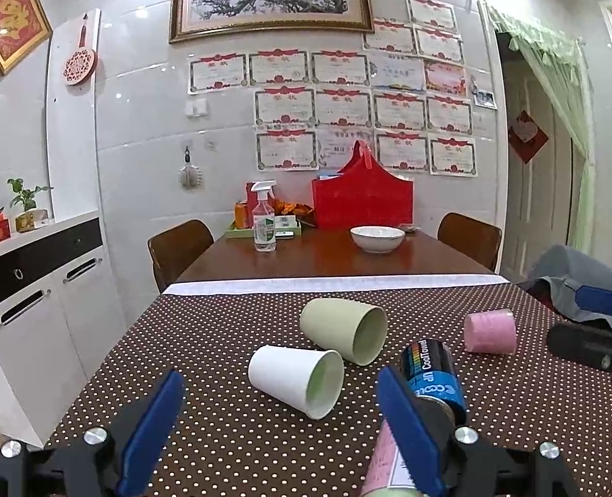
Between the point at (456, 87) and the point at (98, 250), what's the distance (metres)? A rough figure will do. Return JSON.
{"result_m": 2.0}
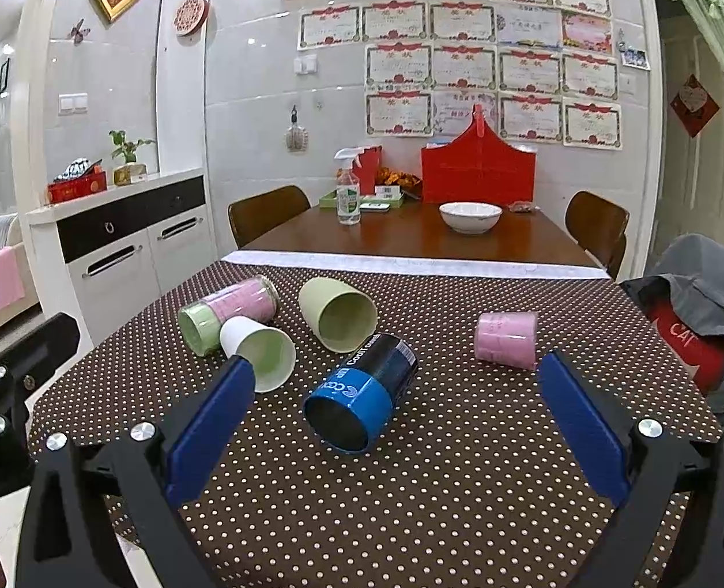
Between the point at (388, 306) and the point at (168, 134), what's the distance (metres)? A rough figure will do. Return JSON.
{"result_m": 1.7}
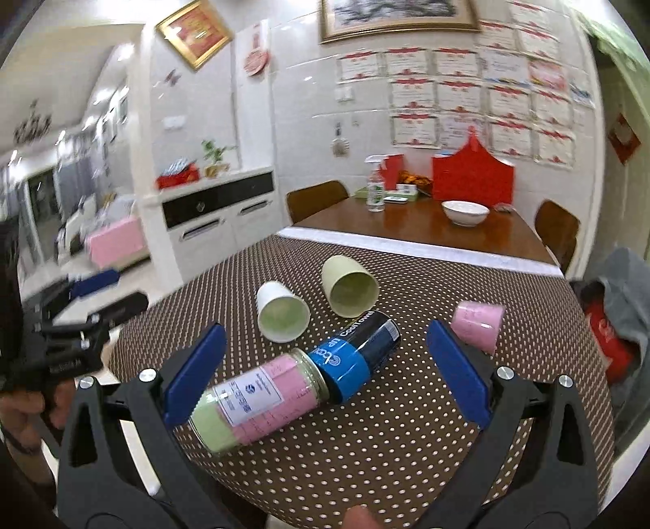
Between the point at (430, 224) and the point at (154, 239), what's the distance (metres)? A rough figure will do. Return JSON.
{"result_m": 1.4}
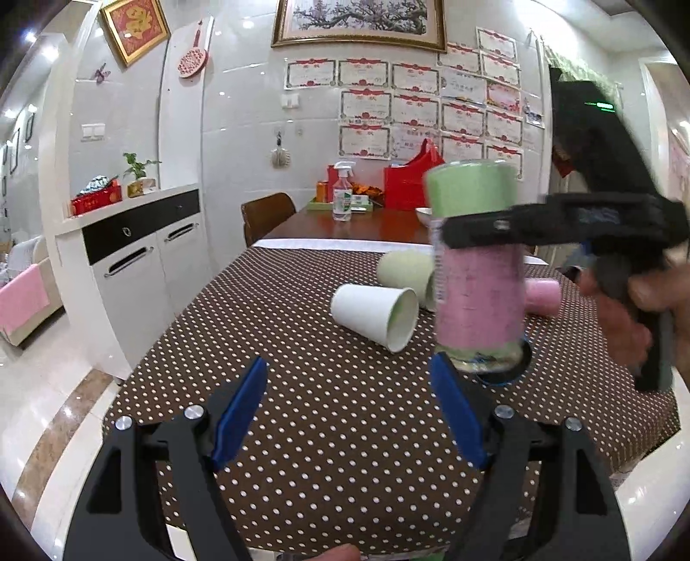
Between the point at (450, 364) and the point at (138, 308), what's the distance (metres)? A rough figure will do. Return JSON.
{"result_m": 1.3}
